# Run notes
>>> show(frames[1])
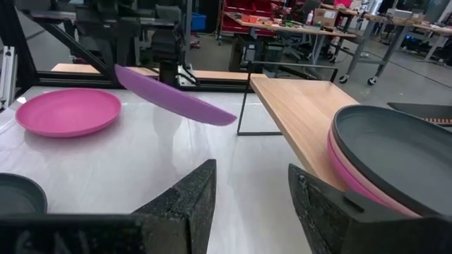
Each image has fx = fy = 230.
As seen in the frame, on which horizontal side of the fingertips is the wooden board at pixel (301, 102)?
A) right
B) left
A)

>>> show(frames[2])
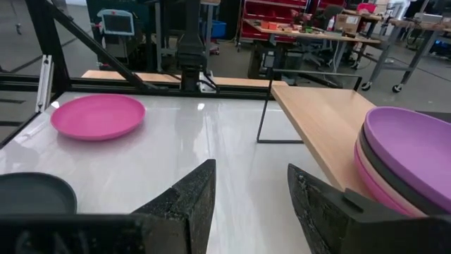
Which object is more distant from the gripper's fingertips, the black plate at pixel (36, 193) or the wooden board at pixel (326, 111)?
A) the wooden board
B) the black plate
B)

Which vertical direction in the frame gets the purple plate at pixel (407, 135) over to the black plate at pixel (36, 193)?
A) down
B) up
A)

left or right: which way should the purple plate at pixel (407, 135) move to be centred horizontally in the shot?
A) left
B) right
A)

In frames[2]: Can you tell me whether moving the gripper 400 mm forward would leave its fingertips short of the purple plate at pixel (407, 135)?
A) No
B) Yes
A)

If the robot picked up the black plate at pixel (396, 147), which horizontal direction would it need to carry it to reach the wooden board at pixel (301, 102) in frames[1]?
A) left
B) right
A)

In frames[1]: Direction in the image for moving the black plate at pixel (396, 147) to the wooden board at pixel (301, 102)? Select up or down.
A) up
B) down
A)

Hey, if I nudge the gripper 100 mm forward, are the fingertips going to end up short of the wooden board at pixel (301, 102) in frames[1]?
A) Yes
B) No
A)

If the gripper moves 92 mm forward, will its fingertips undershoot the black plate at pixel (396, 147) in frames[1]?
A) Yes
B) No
A)

